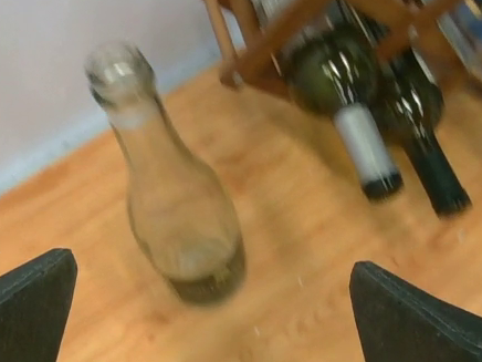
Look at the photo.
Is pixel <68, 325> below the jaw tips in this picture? yes
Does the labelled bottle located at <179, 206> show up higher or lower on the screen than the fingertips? higher
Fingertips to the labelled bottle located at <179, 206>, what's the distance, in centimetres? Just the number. 17.1
